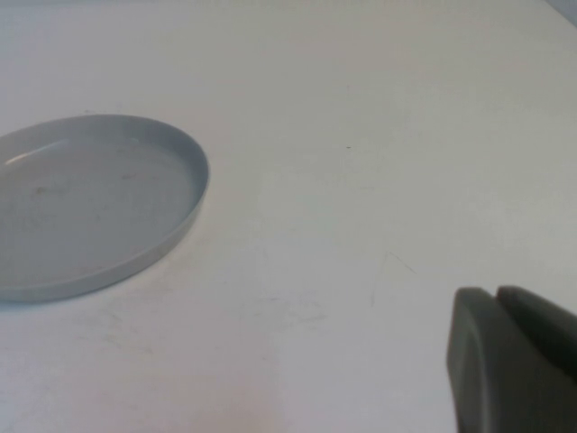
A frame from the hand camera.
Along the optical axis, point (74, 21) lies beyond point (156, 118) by 0.210 meters.
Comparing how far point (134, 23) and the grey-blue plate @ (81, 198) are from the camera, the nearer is the grey-blue plate @ (81, 198).
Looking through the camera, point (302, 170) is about 0.464 meters away.
